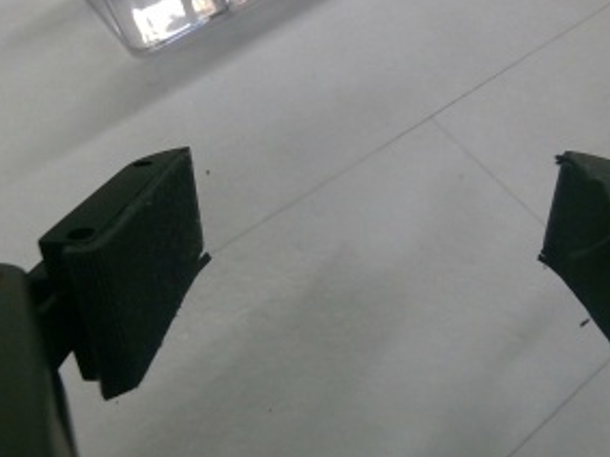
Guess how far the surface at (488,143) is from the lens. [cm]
Maybe 15.3 cm.
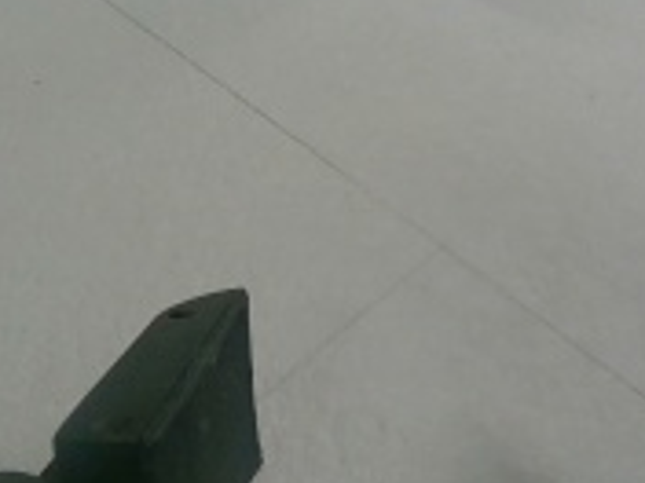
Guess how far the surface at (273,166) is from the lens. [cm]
Maybe 19.2 cm.
